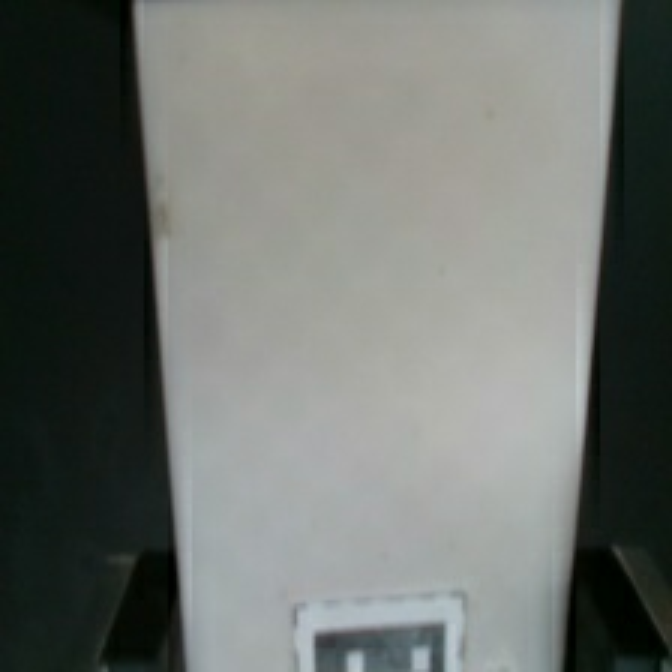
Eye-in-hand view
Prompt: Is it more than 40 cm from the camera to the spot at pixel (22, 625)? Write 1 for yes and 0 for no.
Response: 0

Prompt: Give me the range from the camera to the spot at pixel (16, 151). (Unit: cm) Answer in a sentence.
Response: Along the camera's viewing axis, the spot at pixel (16, 151) is 20.9 cm out.

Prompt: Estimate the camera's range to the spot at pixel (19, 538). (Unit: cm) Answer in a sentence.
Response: The range from the camera to the spot at pixel (19, 538) is 23.5 cm.

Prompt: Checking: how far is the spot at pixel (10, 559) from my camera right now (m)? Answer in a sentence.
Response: The spot at pixel (10, 559) lies at roughly 0.236 m from the camera.

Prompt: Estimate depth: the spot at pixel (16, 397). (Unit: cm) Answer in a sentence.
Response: The spot at pixel (16, 397) appears at a camera distance of 22.5 cm.

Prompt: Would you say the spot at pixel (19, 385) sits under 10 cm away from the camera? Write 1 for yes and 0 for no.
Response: 0

